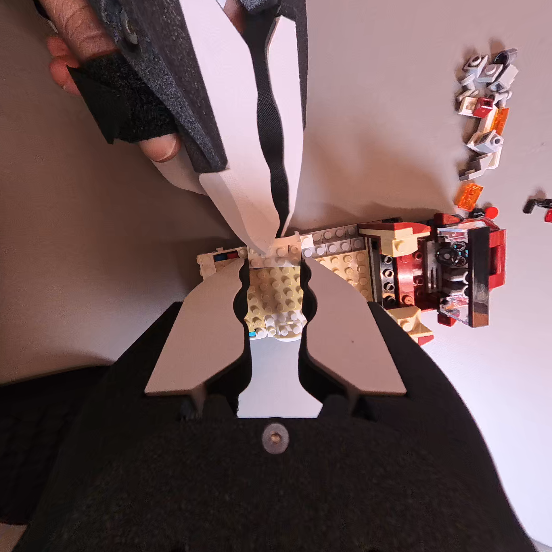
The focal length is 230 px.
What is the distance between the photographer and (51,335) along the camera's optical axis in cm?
18.2

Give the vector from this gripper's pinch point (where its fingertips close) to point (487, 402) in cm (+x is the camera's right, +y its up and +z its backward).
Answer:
(17.7, -11.5, -5.0)

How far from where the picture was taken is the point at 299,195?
0.521 ft

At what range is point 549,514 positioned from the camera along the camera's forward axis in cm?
22.1

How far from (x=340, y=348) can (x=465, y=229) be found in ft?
0.326

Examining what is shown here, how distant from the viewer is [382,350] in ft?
0.242

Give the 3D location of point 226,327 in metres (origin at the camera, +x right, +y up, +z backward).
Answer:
(-0.017, -0.018, -0.082)

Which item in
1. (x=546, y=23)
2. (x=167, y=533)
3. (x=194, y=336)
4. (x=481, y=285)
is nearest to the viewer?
(x=167, y=533)

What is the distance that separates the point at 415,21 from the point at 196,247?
19.3 cm

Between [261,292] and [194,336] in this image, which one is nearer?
[194,336]

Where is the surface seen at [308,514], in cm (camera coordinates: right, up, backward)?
(0.6, -4.1, -4.0)

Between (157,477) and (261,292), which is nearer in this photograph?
(157,477)

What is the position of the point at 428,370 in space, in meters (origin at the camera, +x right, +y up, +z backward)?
(0.045, -0.028, -0.068)

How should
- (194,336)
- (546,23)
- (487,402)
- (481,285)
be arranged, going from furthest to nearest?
(487,402)
(546,23)
(481,285)
(194,336)

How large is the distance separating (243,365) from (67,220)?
17.8 centimetres

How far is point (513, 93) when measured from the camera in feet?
0.473

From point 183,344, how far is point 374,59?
190 mm

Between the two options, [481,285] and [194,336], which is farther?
[481,285]

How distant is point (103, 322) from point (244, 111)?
18.4 cm

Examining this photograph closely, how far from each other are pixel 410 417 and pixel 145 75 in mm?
109

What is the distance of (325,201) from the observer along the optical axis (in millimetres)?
160

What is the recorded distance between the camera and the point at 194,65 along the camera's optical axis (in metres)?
0.062

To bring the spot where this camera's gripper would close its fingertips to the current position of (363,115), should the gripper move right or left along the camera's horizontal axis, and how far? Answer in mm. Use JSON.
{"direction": "right", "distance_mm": 56}

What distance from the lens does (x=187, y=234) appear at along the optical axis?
16.5cm

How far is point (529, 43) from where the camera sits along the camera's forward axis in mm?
138

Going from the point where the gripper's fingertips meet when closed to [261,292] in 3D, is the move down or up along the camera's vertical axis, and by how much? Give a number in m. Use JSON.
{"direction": "down", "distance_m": 0.019}

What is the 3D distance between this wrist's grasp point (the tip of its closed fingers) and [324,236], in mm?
38
